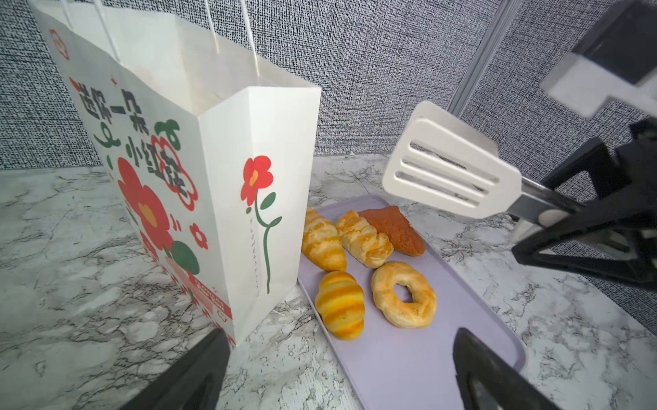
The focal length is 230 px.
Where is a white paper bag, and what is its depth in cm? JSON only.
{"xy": [213, 160], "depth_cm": 12.7}
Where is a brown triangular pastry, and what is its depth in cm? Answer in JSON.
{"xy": [394, 227], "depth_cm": 43.2}
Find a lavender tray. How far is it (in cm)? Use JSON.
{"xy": [409, 362], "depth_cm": 30.8}
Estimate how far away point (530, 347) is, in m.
0.37
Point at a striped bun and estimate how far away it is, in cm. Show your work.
Position in the image: (339, 305)
Edge pixels: (314, 303), (364, 307)
Size in the image = √((364 − 314)² + (307 − 303)²) = 50 px
Real size ≈ 6.7 cm
Distance = focal length × real size ÷ size in the image = 230 × 6.7 ÷ 50 = 30.8 cm
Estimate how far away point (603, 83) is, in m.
0.12
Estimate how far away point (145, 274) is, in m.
0.31
